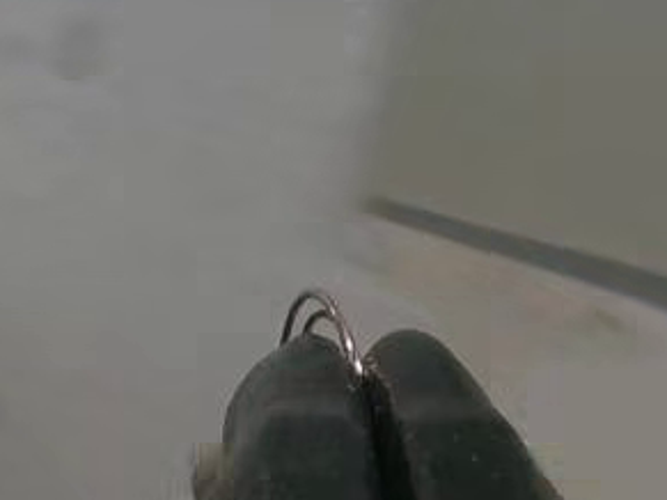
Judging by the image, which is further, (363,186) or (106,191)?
(106,191)

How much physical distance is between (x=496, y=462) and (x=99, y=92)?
271mm

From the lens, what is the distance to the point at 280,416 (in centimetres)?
7.4

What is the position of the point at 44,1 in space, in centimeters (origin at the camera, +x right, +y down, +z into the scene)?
(-9.9, -8.5, 32.1)

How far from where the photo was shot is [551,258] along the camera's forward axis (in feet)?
0.790

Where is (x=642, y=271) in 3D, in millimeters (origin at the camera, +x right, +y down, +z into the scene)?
(74, 6, 230)

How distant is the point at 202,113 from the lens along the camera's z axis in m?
0.293

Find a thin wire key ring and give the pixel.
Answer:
[322, 317]

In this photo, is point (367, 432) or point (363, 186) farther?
point (363, 186)

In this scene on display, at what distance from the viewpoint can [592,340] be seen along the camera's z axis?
24.0 cm

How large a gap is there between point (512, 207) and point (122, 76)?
0.462 feet

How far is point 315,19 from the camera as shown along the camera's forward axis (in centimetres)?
26.4

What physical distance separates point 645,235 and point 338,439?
17.3 cm

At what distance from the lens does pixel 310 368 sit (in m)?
0.085

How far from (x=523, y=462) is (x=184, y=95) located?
0.790ft

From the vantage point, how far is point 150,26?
0.297m

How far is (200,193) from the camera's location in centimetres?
30.0

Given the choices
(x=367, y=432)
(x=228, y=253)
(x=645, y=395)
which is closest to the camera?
(x=367, y=432)
